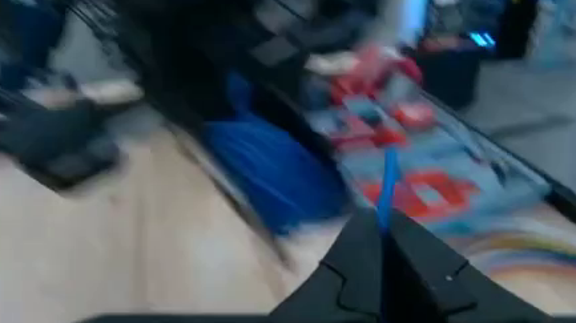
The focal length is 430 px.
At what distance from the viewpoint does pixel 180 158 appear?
54.6cm

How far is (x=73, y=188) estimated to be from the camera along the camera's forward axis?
20.5 cm

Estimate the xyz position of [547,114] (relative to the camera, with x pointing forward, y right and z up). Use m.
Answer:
(2.392, 1.546, 0.278)

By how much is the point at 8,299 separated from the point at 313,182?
13.32 inches

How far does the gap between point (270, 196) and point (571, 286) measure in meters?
0.339

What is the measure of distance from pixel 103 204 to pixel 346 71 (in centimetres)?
37.8

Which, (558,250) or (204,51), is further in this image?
(558,250)

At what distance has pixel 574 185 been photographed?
1794 millimetres

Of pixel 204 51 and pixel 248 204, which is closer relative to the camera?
pixel 248 204

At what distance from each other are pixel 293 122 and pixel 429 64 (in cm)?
220.1

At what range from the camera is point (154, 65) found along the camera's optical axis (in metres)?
0.184

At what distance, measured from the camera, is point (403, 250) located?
78mm

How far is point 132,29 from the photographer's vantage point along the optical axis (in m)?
0.188

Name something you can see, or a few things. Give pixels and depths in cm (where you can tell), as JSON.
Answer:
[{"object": "thin blue wire", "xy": [385, 218]}, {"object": "blue coil", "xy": [270, 172], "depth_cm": 14.7}]

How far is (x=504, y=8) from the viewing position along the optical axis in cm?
296.6

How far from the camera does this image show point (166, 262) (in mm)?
398

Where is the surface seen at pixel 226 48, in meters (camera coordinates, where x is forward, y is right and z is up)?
(0.190, -0.026, 0.049)

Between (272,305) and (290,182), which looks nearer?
(290,182)
